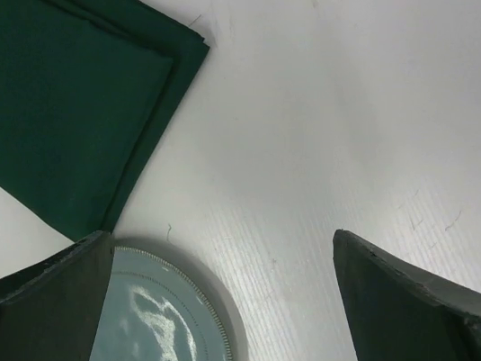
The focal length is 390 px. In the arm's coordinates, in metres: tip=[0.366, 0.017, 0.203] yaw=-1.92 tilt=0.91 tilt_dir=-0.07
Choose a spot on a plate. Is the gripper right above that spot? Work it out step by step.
Plate: at (160, 341)
Where the gripper would land: (300, 208)
Error right in the image ≈ -0.136 m
Error up in the image ≈ -0.133 m
Image right, in the arm's axes = (cos(yaw), sin(yaw)) = (cos(-1.92), sin(-1.92)) = (-0.342, -0.940)
Image up, in the arm's axes = (-sin(yaw), cos(yaw)) = (0.940, -0.342)
Move = error right × image right + error up × image up = -0.136 × (-0.342, -0.940) + (-0.133) × (0.940, -0.342) = (-0.079, 0.173) m
Goal = tip + move = (0.366, 0.017) + (-0.079, 0.173) = (0.287, 0.190) m
Distance to move = √((-0.079)² + 0.173²) = 0.190 m
Lined up (within 0.02 m)? 0.190 ≥ 0.02, so no
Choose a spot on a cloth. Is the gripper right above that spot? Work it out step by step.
Cloth: at (39, 98)
Where the gripper would land: (300, 208)
Error right in the image ≈ -0.264 m
Error up in the image ≈ 0.109 m
Image right, in the arm's axes = (cos(yaw), sin(yaw)) = (cos(-1.92), sin(-1.92)) = (-0.342, -0.940)
Image up, in the arm's axes = (-sin(yaw), cos(yaw)) = (0.940, -0.342)
Move = error right × image right + error up × image up = -0.264 × (-0.342, -0.940) + 0.109 × (0.940, -0.342) = (0.193, 0.211) m
Goal = tip + move = (0.366, 0.017) + (0.193, 0.211) = (0.559, 0.228) m
Distance to move = √(0.193² + 0.211²) = 0.286 m
Lined up (within 0.02 m)? 0.286 ≥ 0.02, so no
